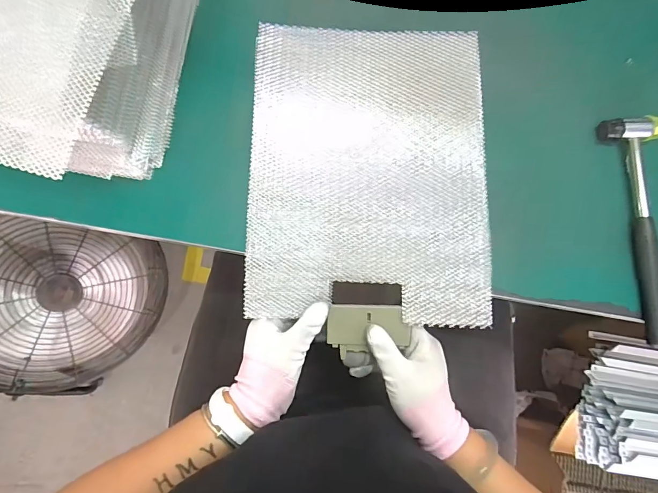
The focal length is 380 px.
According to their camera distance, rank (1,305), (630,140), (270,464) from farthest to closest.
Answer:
(1,305)
(630,140)
(270,464)

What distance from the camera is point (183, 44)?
16.87 inches

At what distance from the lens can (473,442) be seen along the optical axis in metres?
0.380

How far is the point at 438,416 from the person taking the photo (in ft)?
1.219

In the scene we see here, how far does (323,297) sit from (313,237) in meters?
0.064

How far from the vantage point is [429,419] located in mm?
367

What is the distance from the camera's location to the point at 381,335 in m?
0.384

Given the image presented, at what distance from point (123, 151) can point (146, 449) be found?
0.279 metres

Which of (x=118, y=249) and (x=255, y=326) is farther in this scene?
(x=118, y=249)

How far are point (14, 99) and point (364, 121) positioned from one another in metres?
0.311

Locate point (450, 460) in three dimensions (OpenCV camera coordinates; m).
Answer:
(0.116, 0.204, 0.366)

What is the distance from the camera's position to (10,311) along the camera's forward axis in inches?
30.23

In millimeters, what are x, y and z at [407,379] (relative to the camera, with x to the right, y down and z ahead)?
(77, 129, 372)

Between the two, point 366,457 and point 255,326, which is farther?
point 255,326

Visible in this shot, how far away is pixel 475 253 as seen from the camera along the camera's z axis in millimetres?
394

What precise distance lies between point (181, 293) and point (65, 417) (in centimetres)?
44.3

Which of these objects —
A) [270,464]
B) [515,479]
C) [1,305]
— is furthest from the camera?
[1,305]

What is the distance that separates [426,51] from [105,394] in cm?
114.4

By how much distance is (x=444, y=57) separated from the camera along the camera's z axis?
434 millimetres

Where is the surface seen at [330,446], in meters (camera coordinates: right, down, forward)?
(0.001, 0.157, 0.301)

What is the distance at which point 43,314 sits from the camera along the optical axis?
807 millimetres

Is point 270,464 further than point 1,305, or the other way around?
point 1,305

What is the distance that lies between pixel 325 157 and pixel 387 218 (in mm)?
94
